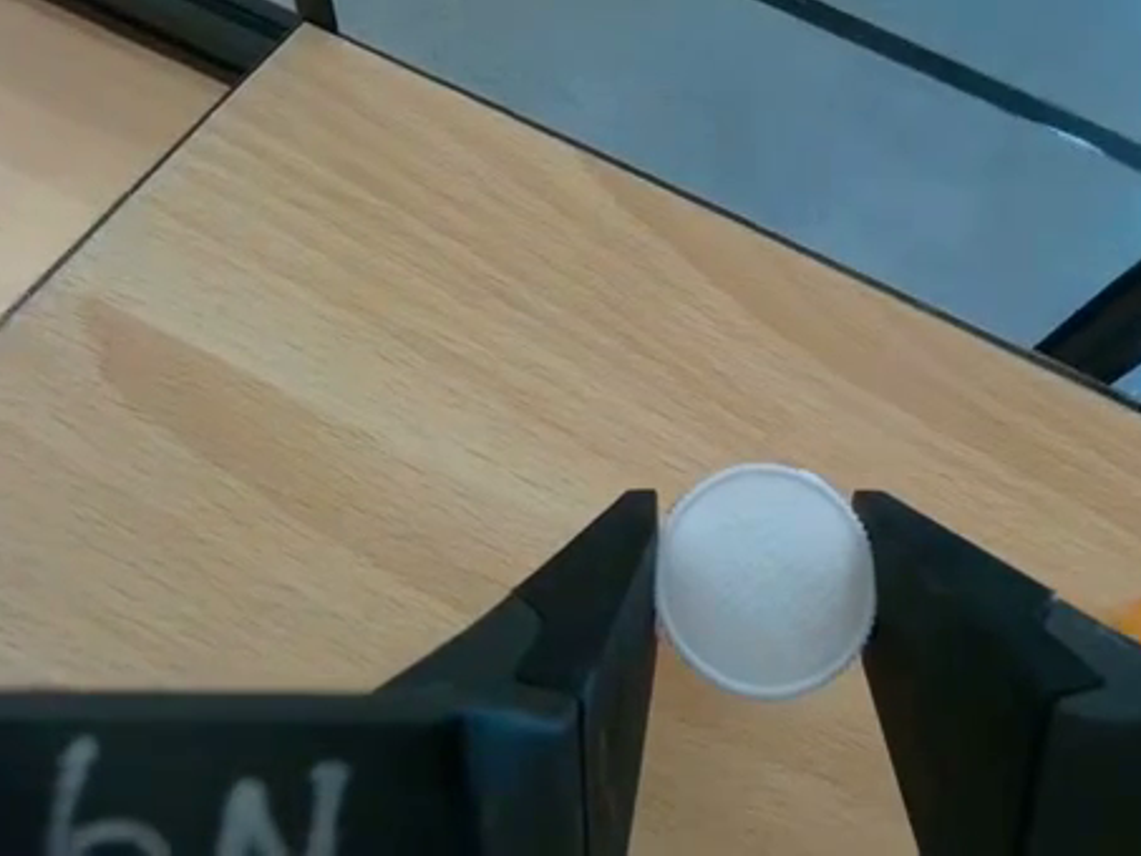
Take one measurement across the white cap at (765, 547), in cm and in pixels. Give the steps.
True size ~ 2.6 cm
Opposite edges: (765, 464), (765, 698)
Size in pixels = 698 - 464 = 234 px
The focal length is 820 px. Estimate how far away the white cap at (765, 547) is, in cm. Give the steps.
Depth = focal length * true size / size in pixels = 820 * 2.6 / 234 = 9.1 cm
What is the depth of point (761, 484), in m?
0.096
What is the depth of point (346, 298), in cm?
17.1
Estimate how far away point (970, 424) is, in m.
0.184
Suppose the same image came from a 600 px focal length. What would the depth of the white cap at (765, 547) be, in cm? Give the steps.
Depth = focal length * true size / size in pixels = 600 * 2.6 / 234 = 6.7 cm
